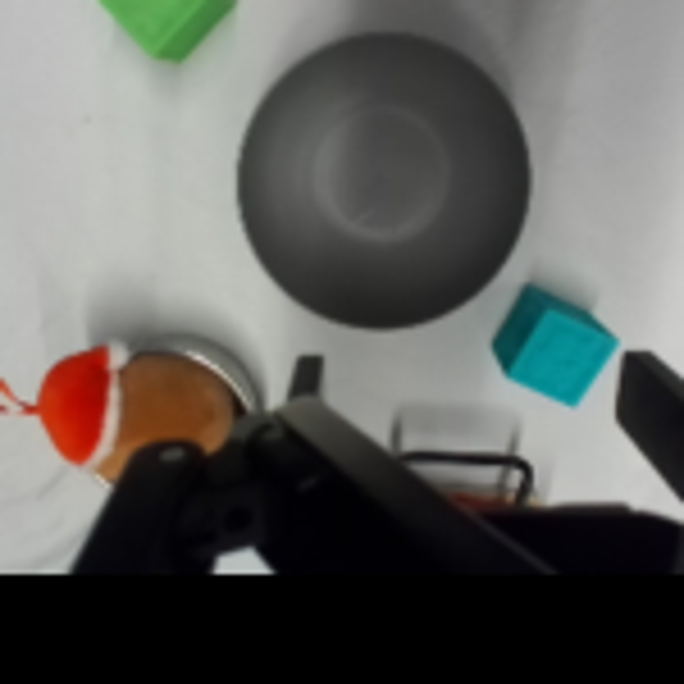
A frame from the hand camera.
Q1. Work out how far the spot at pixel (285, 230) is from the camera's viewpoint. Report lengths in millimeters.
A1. roughly 366 mm

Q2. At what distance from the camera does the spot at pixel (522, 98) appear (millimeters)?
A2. roughly 353 mm

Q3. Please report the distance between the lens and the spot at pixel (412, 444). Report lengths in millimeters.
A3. roughly 452 mm

